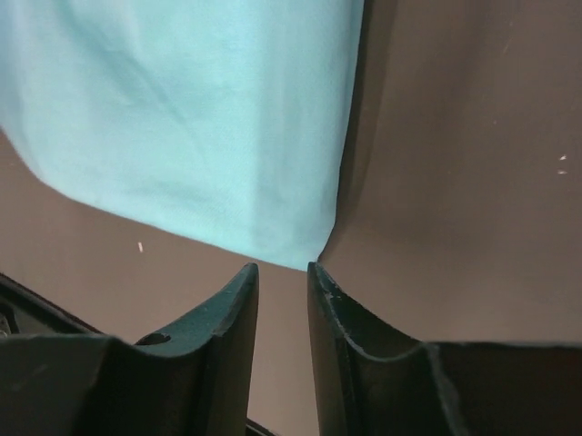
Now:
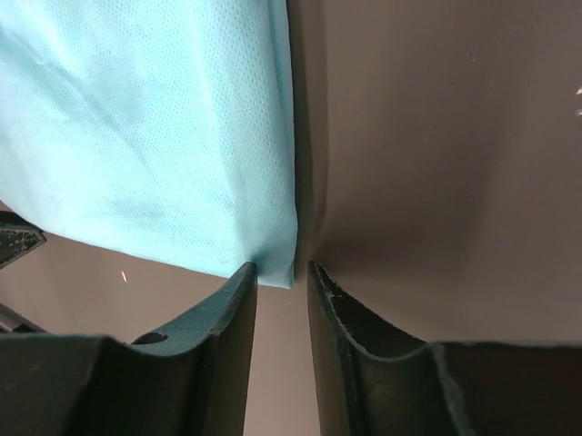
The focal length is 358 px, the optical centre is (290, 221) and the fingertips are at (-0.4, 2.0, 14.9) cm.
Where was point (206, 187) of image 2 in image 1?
[259, 183]
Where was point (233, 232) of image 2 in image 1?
[277, 223]
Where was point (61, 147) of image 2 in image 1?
[114, 126]
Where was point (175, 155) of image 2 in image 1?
[235, 153]
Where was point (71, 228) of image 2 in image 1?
[106, 200]
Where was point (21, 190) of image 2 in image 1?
[57, 159]
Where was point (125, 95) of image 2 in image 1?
[195, 94]
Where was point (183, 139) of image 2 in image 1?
[245, 141]
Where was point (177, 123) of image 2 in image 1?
[243, 126]
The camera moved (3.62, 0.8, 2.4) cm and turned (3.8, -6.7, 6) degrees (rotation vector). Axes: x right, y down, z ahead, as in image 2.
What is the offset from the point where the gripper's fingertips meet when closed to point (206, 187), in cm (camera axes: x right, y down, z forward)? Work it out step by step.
Match in image 1: (259, 183)
Lens distortion: small
Corrected for the turn = (259, 183) rotated by (-3.8, 6.7, -6) degrees = (298, 208)
Disparity in x = 298 - 206 = 92 px
Pixels from centre = 298 - 290 = 8 px
Depth = (focal length × move right - pixels from centre × move ahead) / disparity = (358 × 3.62 - 8 × 2.4) / 92 = (1295.96 - 19.2) / 92 = 1276.76 / 92 = 13.9 cm
Right of the camera = (x - centre x) × depth / focal length = (206 - 290) × 13.9 / 358 = -3.3 cm
Down from the camera = (y - centre y) × depth / focal length = (187 - 221) × 13.9 / 358 = -1.3 cm
From the fingertips = (right, down, depth) - fingertips = (-3.3, -1.3, 13.9) - (-0.4, 2.0, 14.9) = (-2.9, -3.3, -1.0) cm
Between the fingers? no
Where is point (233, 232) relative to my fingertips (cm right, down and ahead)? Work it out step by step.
Match in image 1: (277, 223)
Lens distortion: small
Corrected for the turn = (277, 223) rotated by (-3.8, 6.7, -6) degrees = (320, 246)
Disparity in x = 320 - 233 = 87 px
Pixels from centre = 320 - 290 = 30 px
Depth = (focal length × move right - pixels from centre × move ahead) / disparity = (358 × 3.62 - 30 × 2.4) / 87 = (1295.96 - 72) / 87 = 1223.96 / 87 = 14.1 cm
Right of the camera = (x - centre x) × depth / focal length = (233 - 290) × 14.1 / 358 = -2.2 cm
Down from the camera = (y - centre y) × depth / focal length = (232 - 221) × 14.1 / 358 = 0.4 cm
From the fingertips = (right, down, depth) - fingertips = (-2.2, 0.4, 14.1) - (-0.4, 2.0, 14.9) = (-1.8, -1.6, -0.8) cm
Between the fingers? maybe
